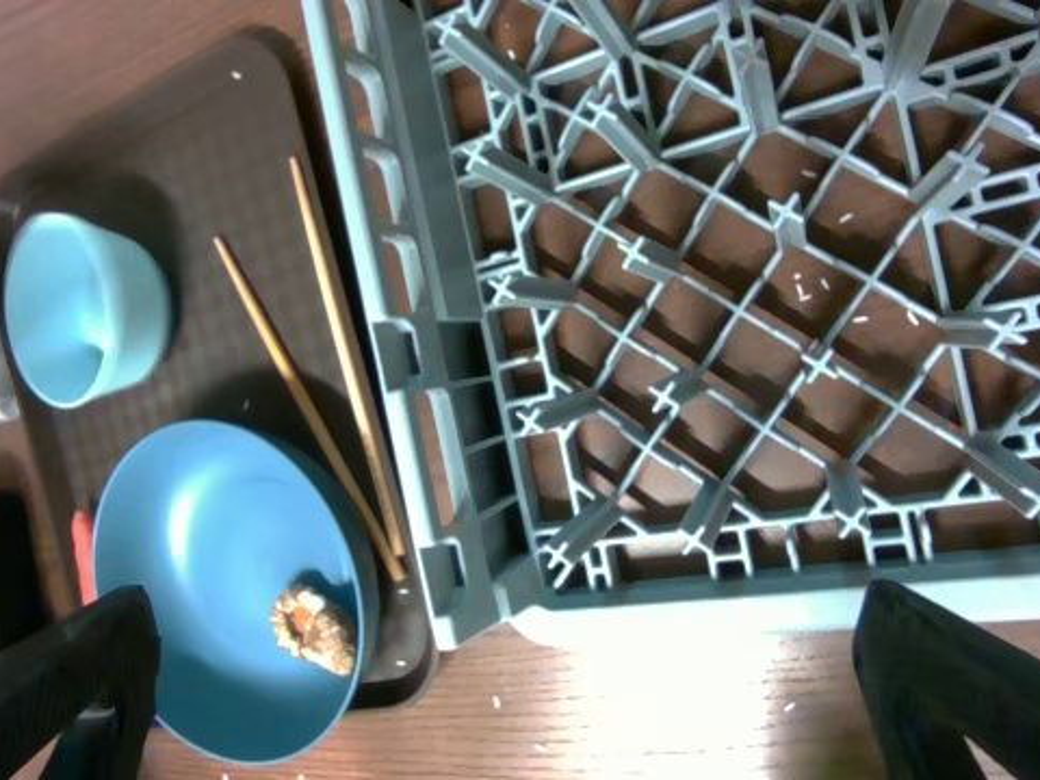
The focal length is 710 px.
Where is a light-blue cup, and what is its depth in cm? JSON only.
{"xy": [53, 304], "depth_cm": 46.6}
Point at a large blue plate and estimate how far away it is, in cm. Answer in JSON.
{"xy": [226, 523], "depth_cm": 45.5}
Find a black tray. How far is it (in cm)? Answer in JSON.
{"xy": [167, 172], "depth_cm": 45.4}
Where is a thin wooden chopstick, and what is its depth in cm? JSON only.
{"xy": [269, 336], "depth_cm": 42.6}
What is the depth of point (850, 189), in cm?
30.1
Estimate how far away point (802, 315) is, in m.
0.32
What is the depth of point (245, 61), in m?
0.42
